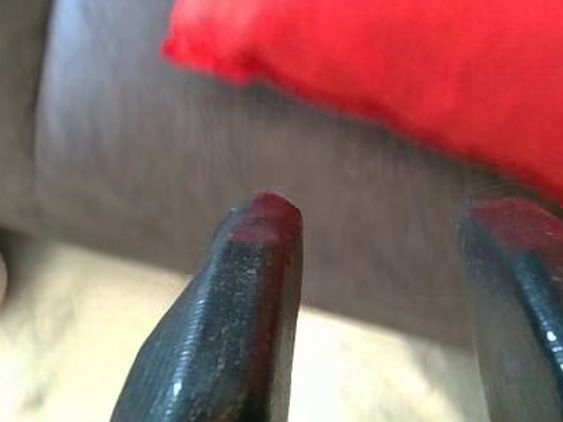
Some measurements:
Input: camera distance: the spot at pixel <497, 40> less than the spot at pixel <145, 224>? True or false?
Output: true
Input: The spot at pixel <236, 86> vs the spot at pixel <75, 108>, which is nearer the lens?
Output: the spot at pixel <236, 86>
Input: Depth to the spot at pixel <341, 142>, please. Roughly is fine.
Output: 25 cm
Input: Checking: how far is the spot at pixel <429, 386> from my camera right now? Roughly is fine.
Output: 63 cm
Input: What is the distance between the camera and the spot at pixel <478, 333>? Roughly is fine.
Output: 9 cm
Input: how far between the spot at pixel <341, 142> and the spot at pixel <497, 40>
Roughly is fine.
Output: 11 cm
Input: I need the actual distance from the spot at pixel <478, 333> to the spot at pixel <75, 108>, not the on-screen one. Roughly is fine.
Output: 28 cm
